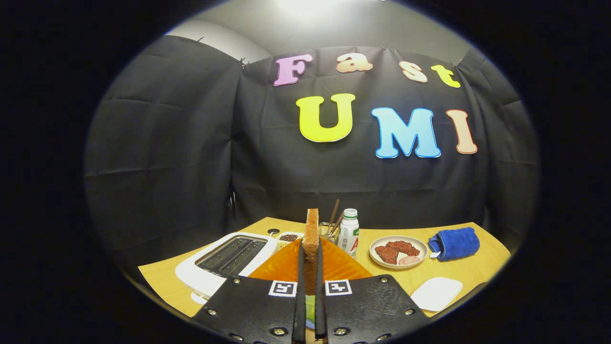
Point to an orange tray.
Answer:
(286,265)

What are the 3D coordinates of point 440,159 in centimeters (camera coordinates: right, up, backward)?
(62.7, 8.5, -53.2)

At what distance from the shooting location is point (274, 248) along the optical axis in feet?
0.846

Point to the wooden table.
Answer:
(482, 265)

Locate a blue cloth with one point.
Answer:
(454, 243)

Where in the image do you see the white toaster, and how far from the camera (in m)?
(224,260), 0.198 m

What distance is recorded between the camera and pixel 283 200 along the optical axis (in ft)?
2.626

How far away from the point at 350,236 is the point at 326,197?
0.367 meters

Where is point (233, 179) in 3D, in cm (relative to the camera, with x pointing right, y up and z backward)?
(-48.7, -3.4, -88.9)

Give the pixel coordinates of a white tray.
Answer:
(437,292)

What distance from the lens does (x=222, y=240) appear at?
0.865ft

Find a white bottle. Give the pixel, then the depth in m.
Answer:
[349,232], 0.367 m

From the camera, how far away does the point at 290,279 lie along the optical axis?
72 millimetres

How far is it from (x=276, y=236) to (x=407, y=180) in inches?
25.37

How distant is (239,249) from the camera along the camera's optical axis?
0.247 metres

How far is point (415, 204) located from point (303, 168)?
1.934 feet

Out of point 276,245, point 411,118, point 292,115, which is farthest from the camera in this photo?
point 292,115

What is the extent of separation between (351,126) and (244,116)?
623mm

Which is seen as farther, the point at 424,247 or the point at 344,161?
the point at 344,161

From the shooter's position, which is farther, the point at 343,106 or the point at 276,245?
the point at 343,106

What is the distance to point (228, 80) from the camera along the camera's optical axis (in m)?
0.711

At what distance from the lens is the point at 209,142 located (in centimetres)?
70.8

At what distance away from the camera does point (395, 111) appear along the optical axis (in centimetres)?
60.2
